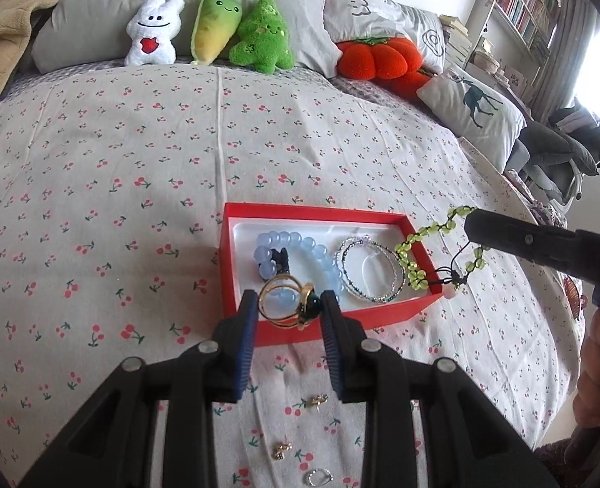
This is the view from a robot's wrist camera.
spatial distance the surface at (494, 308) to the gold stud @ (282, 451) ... 33.8 centimeters
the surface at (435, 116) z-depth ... 71.1 centimeters
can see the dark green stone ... yes
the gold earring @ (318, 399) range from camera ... 16.5 centimeters
